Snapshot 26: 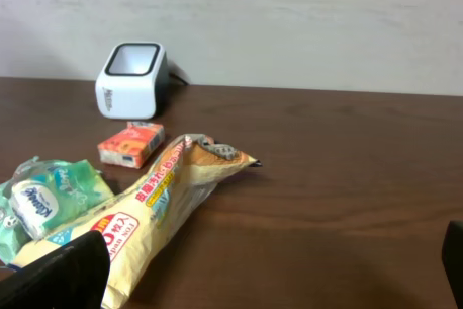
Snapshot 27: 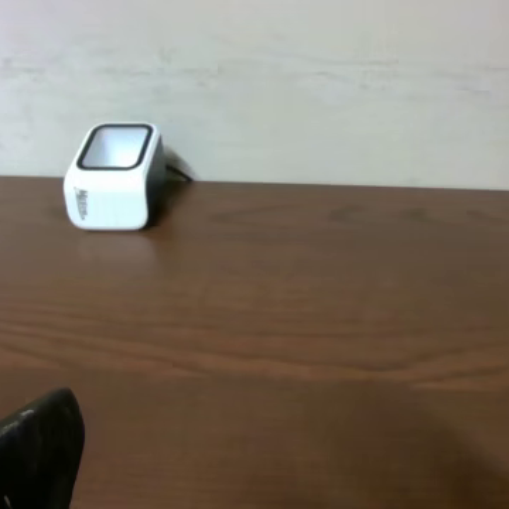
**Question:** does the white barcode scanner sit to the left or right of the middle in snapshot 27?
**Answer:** left

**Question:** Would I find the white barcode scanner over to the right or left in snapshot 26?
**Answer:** left

